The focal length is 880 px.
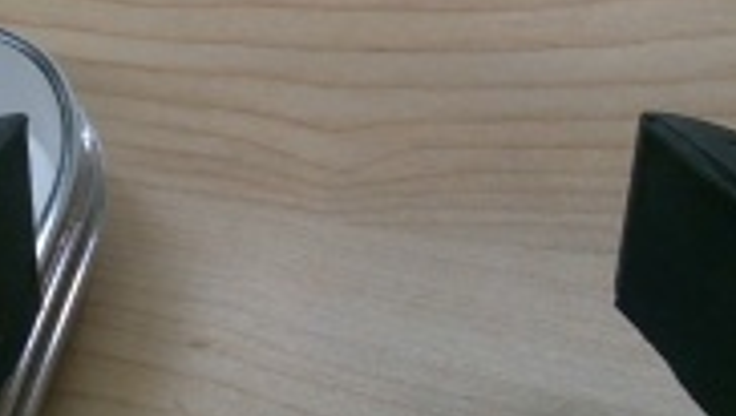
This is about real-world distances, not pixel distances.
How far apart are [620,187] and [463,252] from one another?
29 millimetres

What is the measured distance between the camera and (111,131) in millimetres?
169

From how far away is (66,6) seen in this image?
186 millimetres

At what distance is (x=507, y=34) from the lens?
17.3 centimetres

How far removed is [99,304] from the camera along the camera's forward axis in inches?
5.97

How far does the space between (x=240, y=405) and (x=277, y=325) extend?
0.047ft

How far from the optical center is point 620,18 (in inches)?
6.80

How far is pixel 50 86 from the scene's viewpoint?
131 mm

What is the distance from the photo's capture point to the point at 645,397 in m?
0.14

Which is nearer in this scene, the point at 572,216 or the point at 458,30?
the point at 572,216

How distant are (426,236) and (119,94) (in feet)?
0.23

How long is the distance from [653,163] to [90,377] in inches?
3.76

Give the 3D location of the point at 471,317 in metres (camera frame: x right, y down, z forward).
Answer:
(0.016, 0.017, 0.146)

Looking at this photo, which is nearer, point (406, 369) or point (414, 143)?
point (406, 369)

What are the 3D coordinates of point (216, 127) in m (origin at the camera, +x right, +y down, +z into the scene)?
(-0.030, -0.016, 0.168)

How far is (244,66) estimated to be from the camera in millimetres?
175

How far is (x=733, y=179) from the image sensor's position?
86mm

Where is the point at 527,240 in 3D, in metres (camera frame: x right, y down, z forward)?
(0.026, 0.005, 0.152)

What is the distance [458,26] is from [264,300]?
68 mm

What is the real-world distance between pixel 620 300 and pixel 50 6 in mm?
137

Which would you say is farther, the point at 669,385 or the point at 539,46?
the point at 539,46
